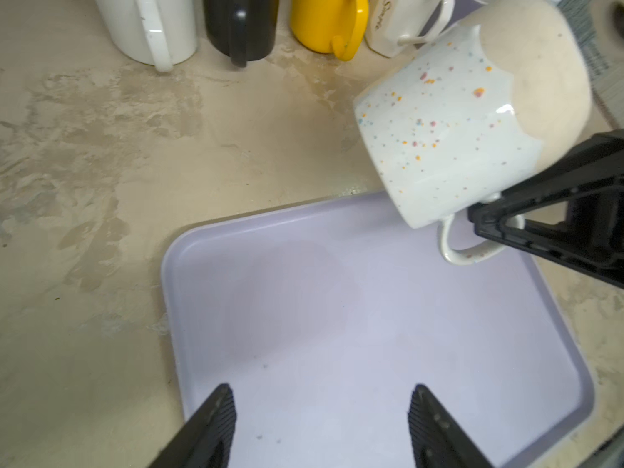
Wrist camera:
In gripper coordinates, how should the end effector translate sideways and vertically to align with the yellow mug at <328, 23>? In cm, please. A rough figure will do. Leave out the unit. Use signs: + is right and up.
(1, 15)
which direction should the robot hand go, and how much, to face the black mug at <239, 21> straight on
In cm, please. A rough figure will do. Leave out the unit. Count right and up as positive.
(-7, 14)
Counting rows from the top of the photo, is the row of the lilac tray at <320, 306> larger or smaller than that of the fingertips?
smaller
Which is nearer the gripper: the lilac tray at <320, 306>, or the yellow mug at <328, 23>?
lilac tray
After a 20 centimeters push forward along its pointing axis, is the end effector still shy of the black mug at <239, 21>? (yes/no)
yes
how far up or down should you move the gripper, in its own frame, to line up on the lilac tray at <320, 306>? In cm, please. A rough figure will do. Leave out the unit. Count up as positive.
-7
